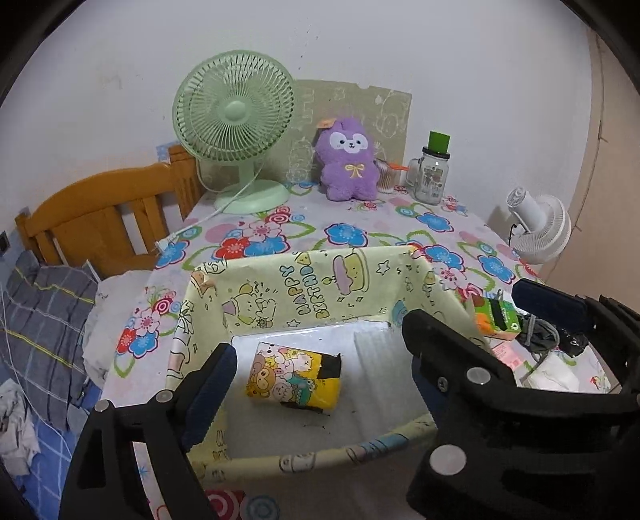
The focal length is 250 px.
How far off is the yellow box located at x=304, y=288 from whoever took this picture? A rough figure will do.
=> 0.21 m
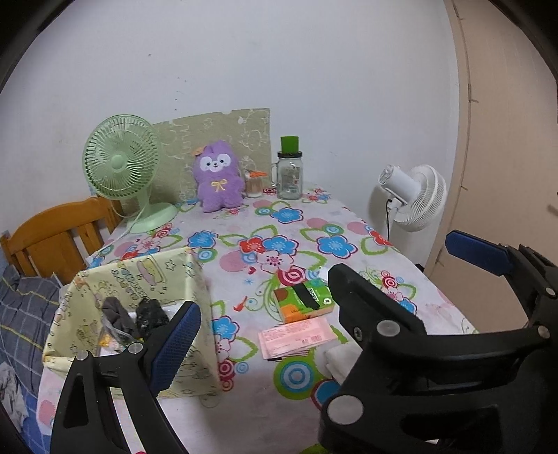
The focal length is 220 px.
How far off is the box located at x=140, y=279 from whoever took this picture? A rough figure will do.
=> 0.24 m
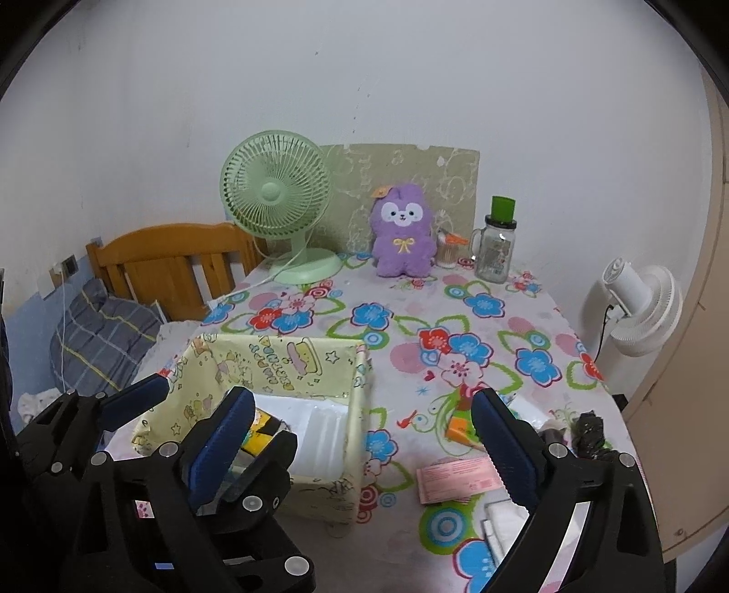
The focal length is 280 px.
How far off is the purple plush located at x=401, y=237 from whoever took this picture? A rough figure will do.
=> 0.57 m
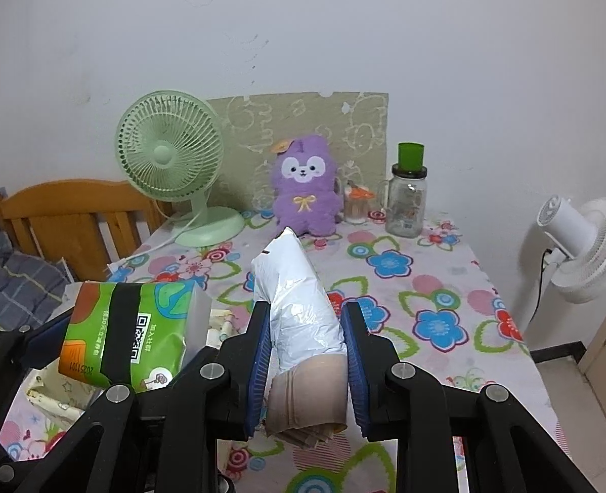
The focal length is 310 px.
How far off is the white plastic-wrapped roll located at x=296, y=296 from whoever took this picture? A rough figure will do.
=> 0.11 m
